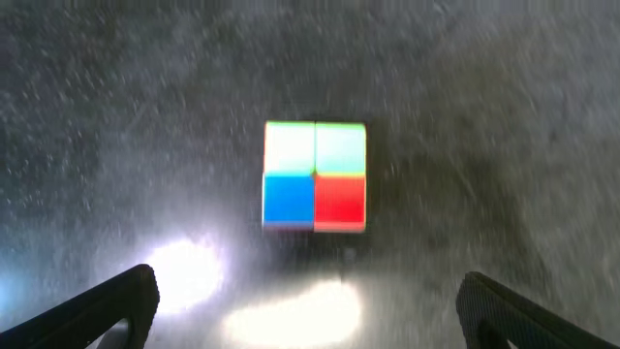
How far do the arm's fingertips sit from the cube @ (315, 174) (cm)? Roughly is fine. 7 centimetres
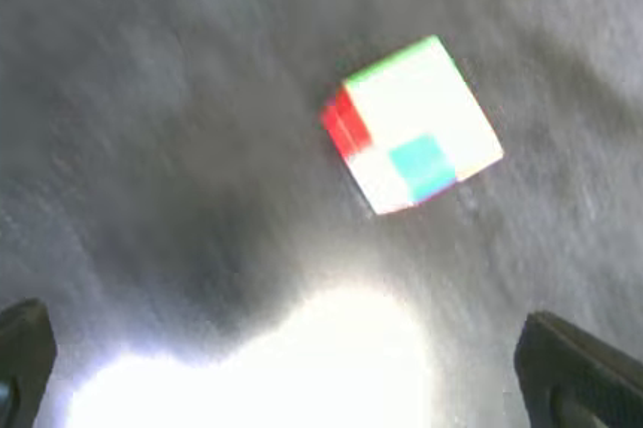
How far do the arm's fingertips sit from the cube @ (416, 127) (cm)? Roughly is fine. 13 centimetres
